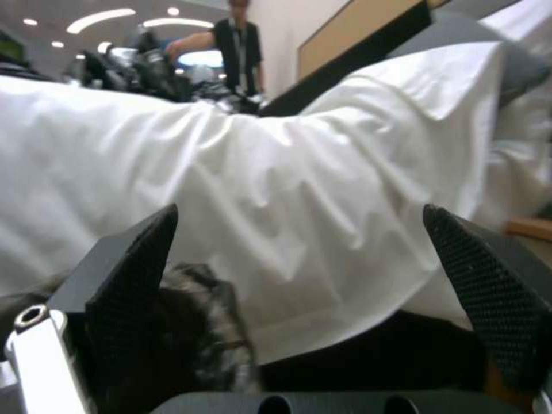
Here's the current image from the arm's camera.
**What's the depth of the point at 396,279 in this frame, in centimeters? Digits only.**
35.2

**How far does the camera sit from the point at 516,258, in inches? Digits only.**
3.2

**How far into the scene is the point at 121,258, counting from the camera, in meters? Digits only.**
0.082

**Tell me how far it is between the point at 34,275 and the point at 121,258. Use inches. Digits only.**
10.2

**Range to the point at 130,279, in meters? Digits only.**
0.085

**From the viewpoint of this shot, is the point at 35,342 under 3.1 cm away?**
no

